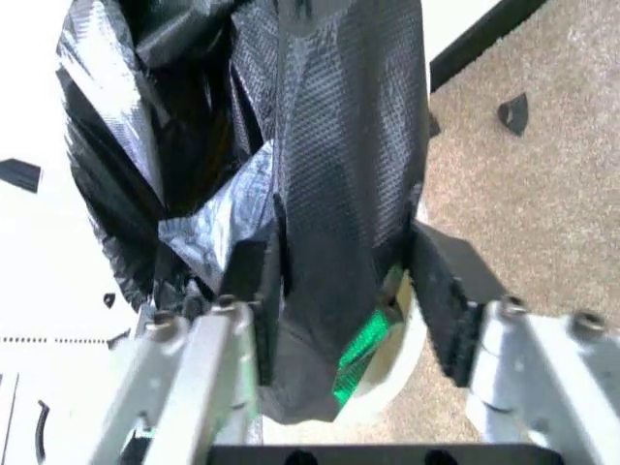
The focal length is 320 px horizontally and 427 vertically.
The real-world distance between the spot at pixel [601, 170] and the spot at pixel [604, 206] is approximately 0.04 meters.
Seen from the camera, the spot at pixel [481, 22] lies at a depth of 0.49 meters.
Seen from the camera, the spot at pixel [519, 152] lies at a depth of 0.47 meters.
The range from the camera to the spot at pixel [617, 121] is 0.39 meters.
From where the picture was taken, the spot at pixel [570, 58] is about 0.44 meters away.
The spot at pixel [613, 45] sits 0.41 meters from the camera.
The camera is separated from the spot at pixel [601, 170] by 0.40 meters.
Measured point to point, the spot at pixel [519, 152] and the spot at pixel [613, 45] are 0.14 meters apart.
